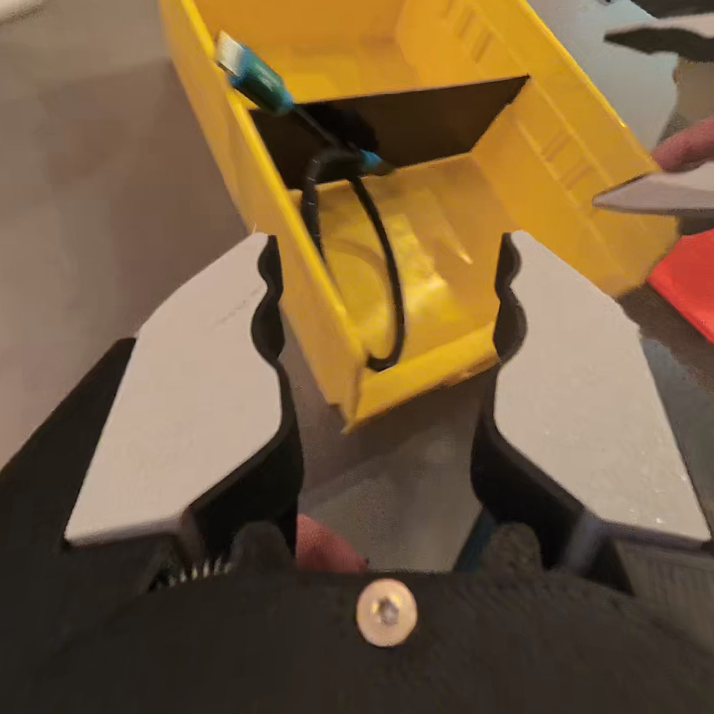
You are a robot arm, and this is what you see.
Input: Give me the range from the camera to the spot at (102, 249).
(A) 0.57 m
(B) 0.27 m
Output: (B) 0.27 m
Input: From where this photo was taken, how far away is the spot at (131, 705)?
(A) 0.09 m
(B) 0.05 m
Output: (B) 0.05 m
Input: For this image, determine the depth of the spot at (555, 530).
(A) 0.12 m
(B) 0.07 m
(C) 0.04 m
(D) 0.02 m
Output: (B) 0.07 m
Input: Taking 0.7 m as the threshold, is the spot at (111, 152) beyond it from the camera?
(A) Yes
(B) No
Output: (B) No
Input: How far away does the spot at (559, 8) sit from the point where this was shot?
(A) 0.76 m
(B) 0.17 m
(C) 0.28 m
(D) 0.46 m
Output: (D) 0.46 m
